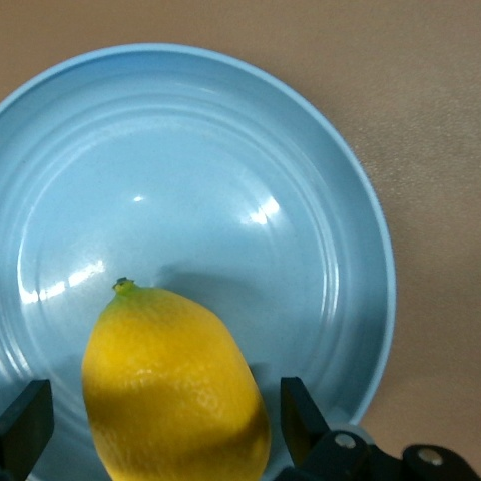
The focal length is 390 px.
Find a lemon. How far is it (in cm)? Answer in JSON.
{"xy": [175, 408], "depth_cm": 11.9}
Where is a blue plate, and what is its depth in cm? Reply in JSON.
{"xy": [166, 165], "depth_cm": 17.4}
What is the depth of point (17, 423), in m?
0.12
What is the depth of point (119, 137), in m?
0.17
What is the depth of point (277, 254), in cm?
16.7
